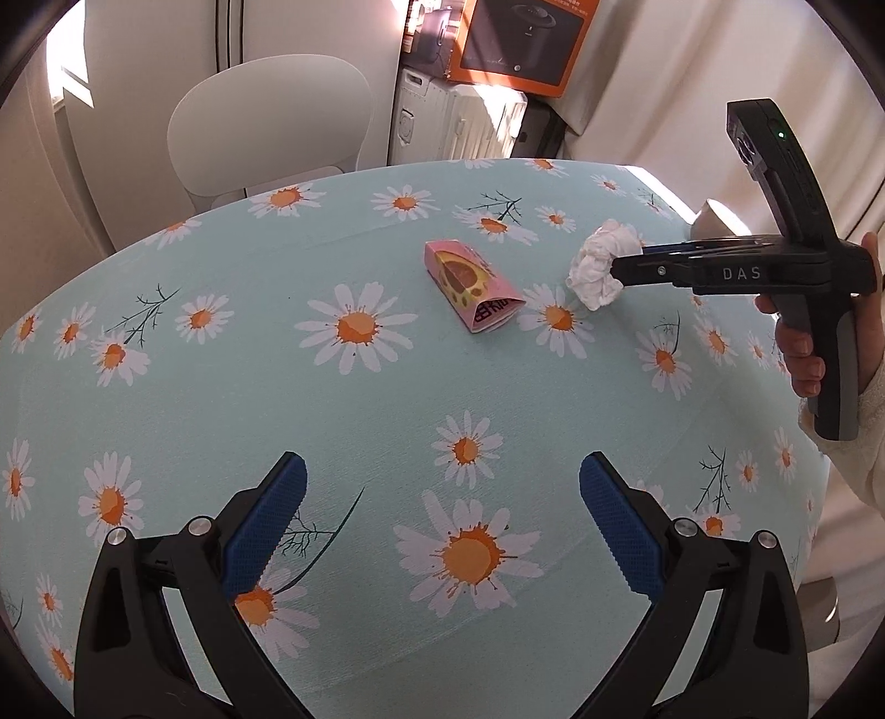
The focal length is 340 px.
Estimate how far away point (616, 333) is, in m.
0.23
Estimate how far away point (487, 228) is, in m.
0.26
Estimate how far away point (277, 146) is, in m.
0.50
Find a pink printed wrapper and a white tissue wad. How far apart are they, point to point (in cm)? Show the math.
Pink printed wrapper: at (480, 295), depth ≈ 18.0 cm
White tissue wad: at (591, 280), depth ≈ 19.6 cm
Difference in the image plane ≈ 7.5 cm
Depth difference = 19.6 − 18.0 = 1.6 cm
Straight-line distance = √(difference in the image plane² + depth difference²) = √(7.5² + 1.6²) = 7.7 cm
